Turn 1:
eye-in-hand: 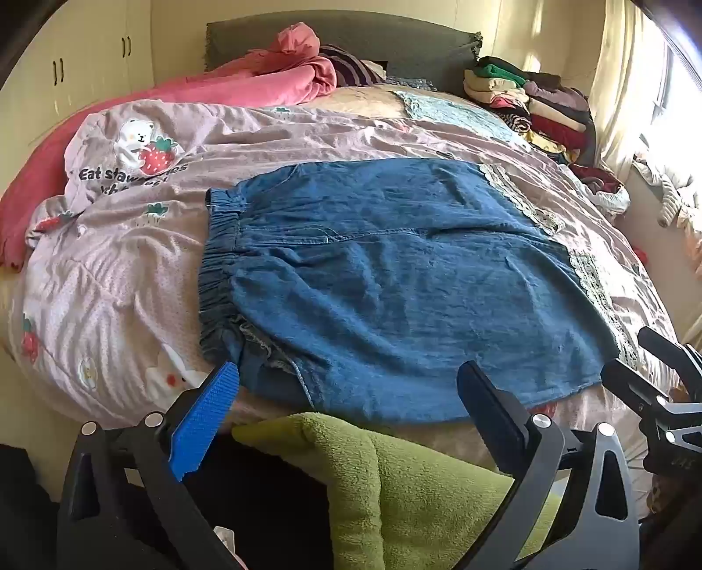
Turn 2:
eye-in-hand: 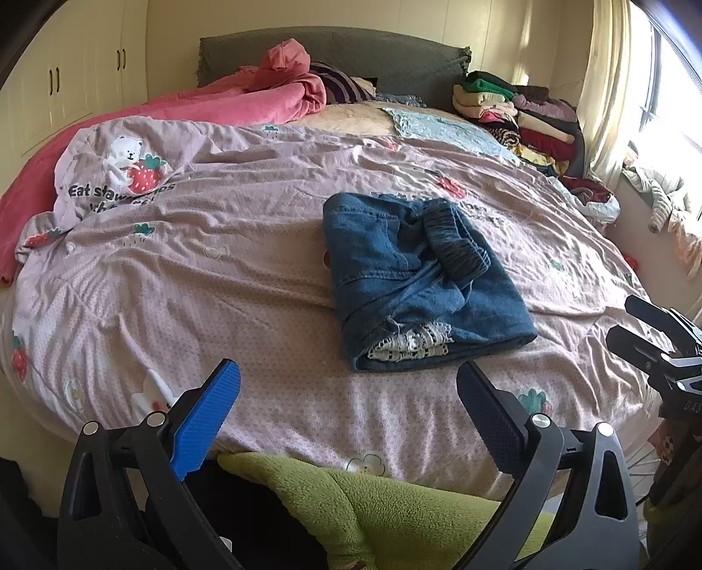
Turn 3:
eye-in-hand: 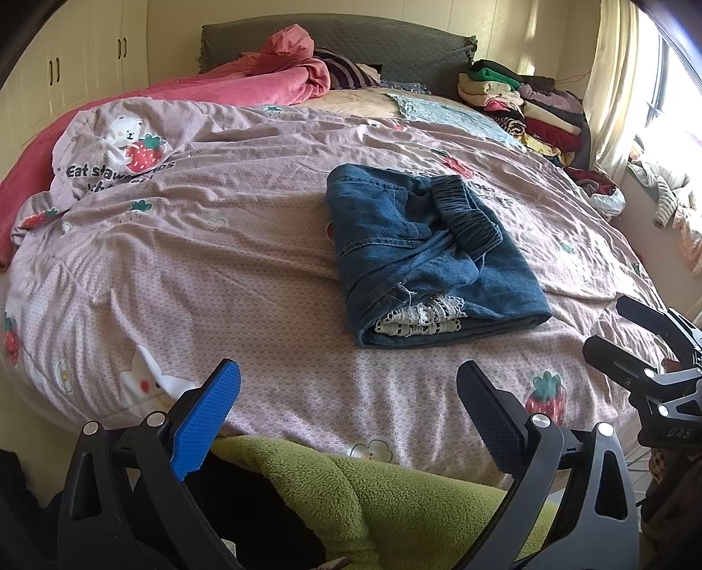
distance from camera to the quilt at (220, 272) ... 20.7 centimetres
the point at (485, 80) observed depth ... 122.3 centimetres
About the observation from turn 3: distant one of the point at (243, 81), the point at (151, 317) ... the point at (243, 81)
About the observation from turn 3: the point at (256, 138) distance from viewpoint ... 42.5 centimetres
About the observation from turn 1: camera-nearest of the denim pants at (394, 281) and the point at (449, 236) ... the denim pants at (394, 281)
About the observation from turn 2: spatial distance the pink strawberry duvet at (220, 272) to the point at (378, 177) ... 30.8 centimetres
